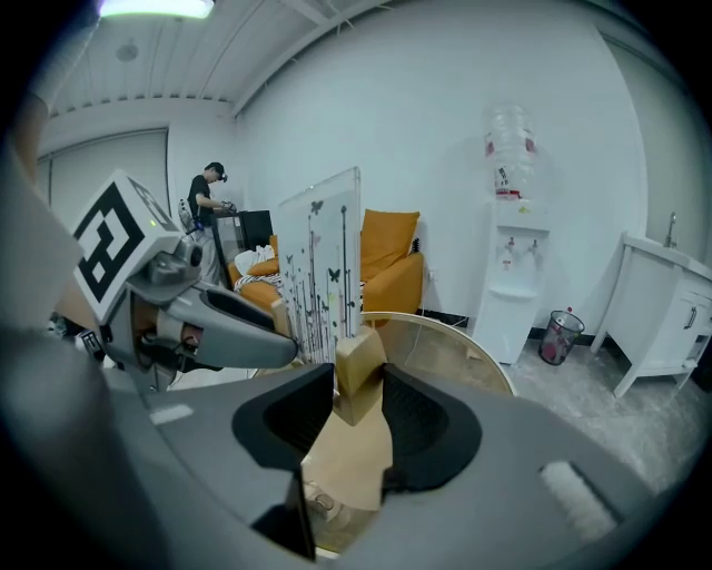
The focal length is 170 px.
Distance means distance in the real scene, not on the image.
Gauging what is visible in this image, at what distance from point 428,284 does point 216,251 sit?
1.853m

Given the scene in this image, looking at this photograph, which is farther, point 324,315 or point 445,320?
point 445,320

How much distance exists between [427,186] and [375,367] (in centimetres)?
106.3

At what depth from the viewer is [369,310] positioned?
615 mm

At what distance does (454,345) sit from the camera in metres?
0.435

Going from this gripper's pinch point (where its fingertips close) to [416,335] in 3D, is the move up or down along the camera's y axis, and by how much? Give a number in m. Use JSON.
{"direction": "down", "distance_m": 0.124}

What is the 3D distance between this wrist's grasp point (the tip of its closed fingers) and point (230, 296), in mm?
138

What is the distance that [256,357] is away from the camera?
4.17 inches

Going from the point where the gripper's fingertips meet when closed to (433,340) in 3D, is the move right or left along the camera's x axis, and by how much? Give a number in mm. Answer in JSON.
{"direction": "right", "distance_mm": 242}

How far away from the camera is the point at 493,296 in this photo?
634mm

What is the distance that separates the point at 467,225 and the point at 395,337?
755 mm

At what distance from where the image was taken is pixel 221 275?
4.576 ft

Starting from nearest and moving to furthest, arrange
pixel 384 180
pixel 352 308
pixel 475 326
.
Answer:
pixel 352 308, pixel 475 326, pixel 384 180

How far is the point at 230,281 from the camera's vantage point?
1411 millimetres

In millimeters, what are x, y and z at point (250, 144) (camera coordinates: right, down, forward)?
(-1401, -1793, 1576)

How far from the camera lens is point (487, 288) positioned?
2.106 feet

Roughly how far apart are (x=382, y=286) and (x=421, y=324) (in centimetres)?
18.9

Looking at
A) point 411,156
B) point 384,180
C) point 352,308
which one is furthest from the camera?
point 384,180

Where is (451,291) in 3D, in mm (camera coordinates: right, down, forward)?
(595, 55, 1007)

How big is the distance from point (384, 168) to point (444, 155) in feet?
1.249

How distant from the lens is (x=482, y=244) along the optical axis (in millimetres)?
814

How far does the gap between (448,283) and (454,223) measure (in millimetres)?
374

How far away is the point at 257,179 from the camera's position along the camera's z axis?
5.612 feet

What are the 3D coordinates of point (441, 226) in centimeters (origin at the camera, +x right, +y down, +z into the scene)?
(48.7, -33.3, 91.4)

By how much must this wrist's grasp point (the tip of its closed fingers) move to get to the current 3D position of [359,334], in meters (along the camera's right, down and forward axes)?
(0.007, -0.020, -0.002)

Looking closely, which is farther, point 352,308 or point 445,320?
point 445,320

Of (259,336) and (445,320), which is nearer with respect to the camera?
(259,336)
